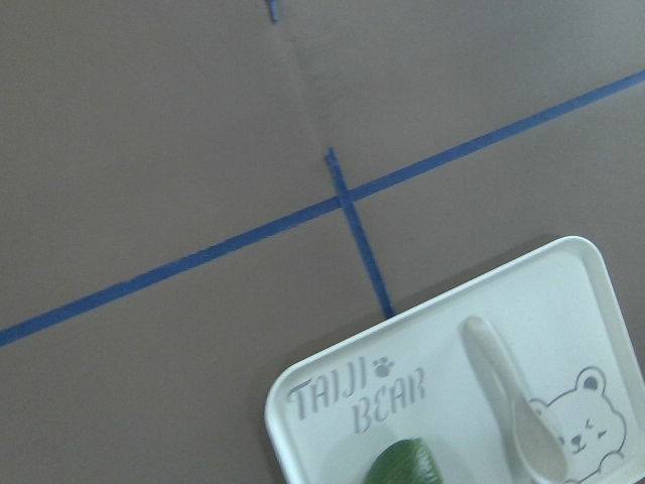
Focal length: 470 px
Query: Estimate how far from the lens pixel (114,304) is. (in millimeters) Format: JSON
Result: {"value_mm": 320}
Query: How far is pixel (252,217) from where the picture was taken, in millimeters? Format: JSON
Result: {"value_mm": 344}
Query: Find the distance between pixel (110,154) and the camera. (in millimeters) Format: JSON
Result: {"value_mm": 322}
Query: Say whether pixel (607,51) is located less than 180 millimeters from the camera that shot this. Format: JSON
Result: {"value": false}
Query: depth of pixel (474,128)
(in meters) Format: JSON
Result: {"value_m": 0.393}
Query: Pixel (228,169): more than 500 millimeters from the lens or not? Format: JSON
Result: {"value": false}
